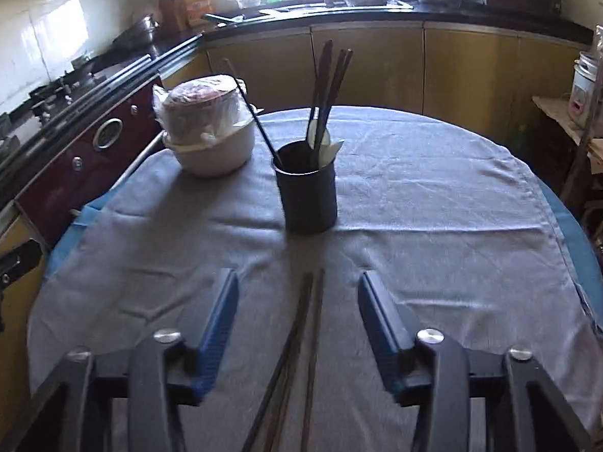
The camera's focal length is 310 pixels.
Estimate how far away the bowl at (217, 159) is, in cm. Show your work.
Physical span ≈ 14.3 cm
Edges: (176, 158), (253, 143)
Span in pixels = √((253 - 176)² + (158 - 143)²) = 78 px
Depth = focal length · physical span / span in pixels = 310 · 14.3 / 78 = 56.8 cm
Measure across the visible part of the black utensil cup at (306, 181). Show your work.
Physical span ≈ 12.5 cm
Edges: (298, 141), (318, 232)
Span in pixels = √((318 - 298)² + (232 - 141)²) = 93 px
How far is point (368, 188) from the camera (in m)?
0.477
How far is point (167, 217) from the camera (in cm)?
49.4
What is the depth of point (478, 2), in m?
1.029
